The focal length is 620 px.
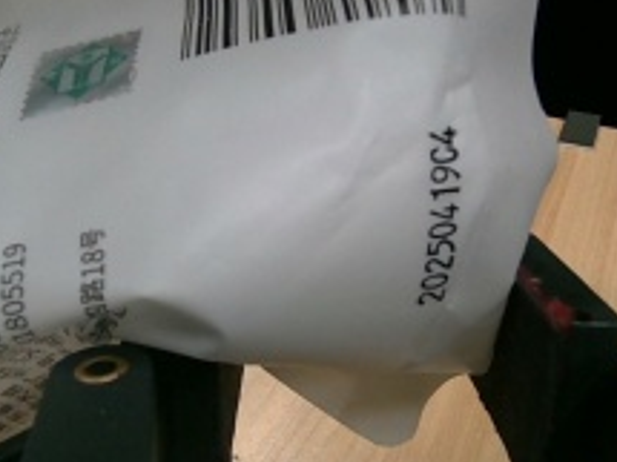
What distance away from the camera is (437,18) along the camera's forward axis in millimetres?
64

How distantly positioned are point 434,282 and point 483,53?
25mm

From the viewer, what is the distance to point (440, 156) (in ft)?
0.20

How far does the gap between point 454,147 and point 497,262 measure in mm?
16

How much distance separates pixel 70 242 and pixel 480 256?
0.04m

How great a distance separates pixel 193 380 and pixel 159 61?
1.47 inches

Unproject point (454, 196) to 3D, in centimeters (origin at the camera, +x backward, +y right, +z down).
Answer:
(-6.4, 1.5, -0.4)

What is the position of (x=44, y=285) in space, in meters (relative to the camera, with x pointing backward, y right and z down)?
(-0.066, -0.028, 0.006)

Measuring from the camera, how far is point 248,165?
0.211 ft

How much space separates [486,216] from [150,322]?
3.7 cm

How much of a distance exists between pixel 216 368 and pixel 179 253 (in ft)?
0.06

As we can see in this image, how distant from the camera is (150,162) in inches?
2.66

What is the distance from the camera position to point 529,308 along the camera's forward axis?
0.239 feet

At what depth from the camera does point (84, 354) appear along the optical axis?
0.220 feet

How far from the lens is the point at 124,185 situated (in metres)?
0.07

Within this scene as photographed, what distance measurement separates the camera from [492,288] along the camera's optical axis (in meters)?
0.07

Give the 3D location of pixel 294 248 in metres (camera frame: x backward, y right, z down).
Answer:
(-0.062, -0.001, 0.002)

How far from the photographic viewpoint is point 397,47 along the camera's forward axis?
64mm
